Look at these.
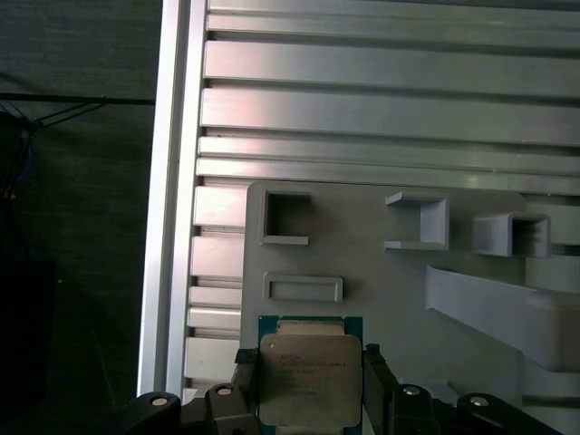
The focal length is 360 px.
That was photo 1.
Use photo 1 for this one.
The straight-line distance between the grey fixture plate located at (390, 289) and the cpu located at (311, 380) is 145 mm.
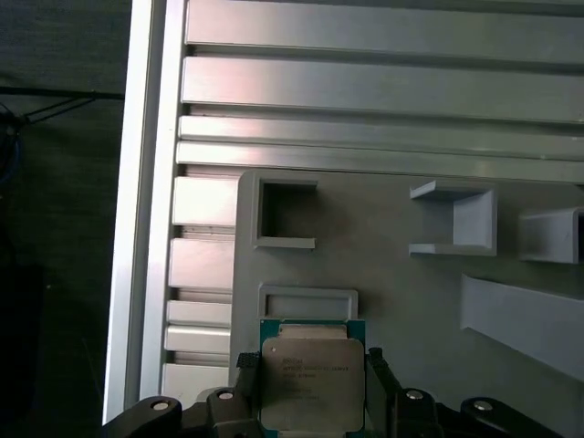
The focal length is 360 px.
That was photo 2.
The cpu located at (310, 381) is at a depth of 148 mm.
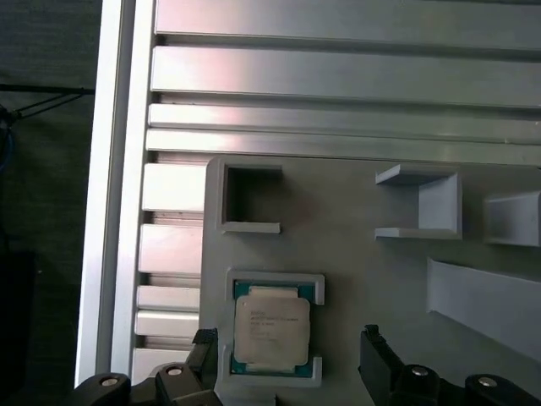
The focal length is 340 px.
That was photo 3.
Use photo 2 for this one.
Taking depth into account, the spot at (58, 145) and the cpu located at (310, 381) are 1253 mm apart.
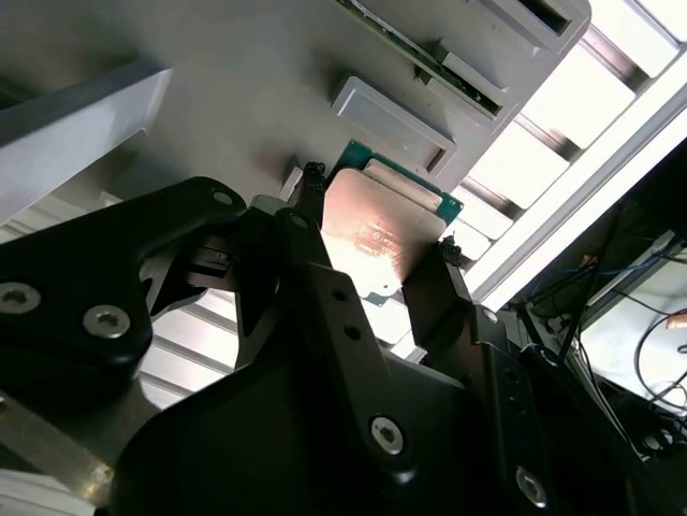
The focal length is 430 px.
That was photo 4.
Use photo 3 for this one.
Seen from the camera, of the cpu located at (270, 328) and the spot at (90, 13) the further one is the spot at (90, 13).
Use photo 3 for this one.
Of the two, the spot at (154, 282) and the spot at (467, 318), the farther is the spot at (154, 282).
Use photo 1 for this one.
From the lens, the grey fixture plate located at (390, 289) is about 275 mm away.
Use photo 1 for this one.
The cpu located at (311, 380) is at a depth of 149 mm.
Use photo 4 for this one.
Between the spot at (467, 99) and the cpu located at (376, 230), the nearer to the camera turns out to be the cpu located at (376, 230).
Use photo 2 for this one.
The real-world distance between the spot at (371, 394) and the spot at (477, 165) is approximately 166 mm.
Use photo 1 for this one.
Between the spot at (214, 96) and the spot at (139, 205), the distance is 960 mm.
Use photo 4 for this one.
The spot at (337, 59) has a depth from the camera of 183 mm.
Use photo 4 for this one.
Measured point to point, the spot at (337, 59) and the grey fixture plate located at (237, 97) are 48 mm apart.
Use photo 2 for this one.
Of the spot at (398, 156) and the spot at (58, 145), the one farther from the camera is the spot at (58, 145).
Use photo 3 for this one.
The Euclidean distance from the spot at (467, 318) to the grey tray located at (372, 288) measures 53 mm.
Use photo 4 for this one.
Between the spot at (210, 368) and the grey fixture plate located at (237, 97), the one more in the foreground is the grey fixture plate located at (237, 97).
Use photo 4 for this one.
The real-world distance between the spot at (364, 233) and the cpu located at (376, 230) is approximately 4 mm.
